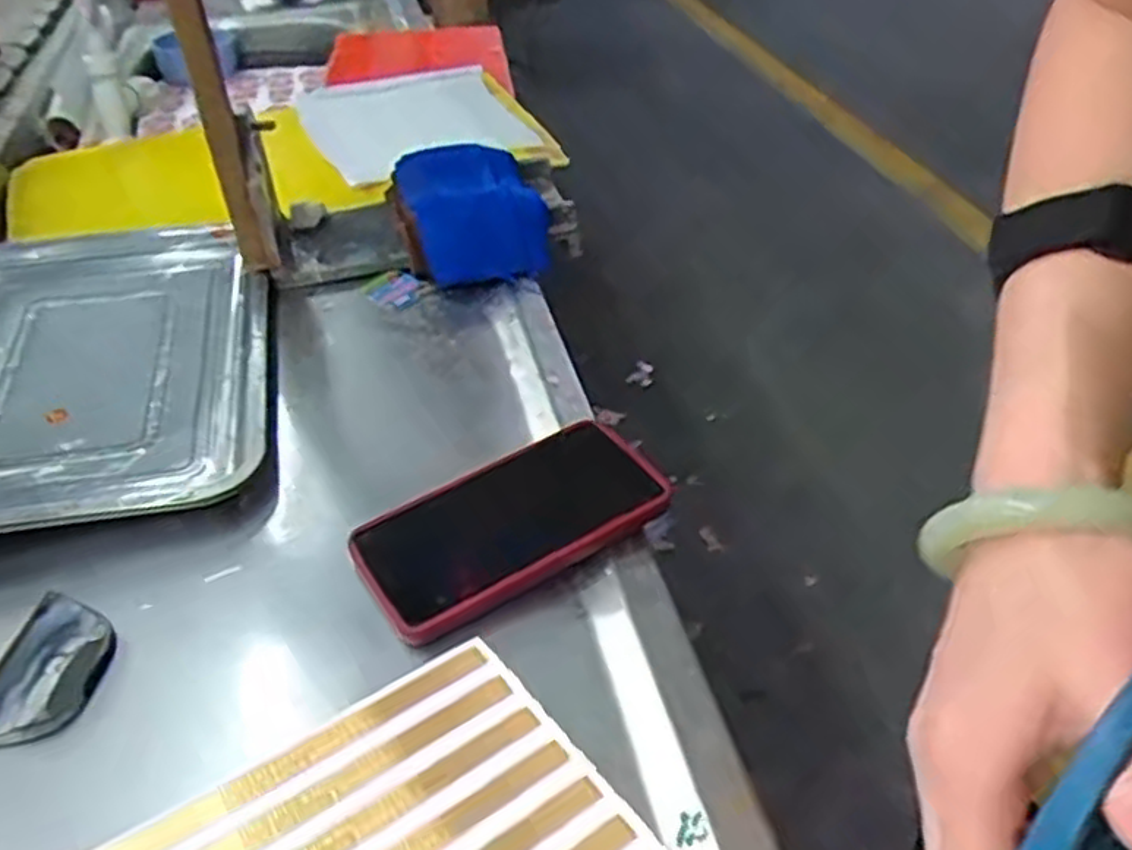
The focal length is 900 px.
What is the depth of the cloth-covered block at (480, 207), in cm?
73.3
